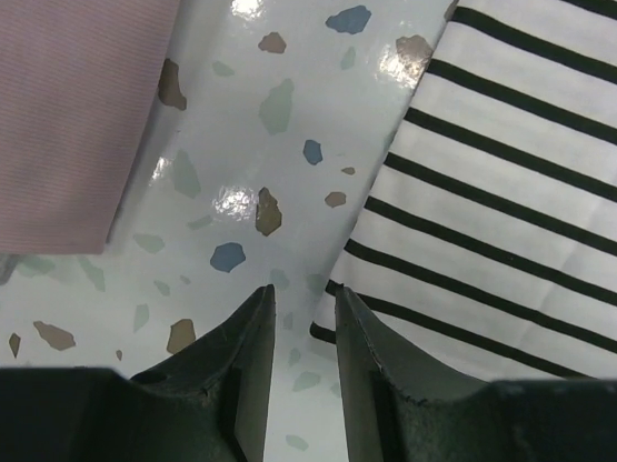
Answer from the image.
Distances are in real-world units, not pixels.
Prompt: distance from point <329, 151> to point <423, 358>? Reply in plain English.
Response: Straight line: 10.4 cm.

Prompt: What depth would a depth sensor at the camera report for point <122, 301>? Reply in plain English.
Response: The camera is 19.5 cm from point <122, 301>.

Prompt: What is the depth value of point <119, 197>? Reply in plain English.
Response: Around 17.4 cm.

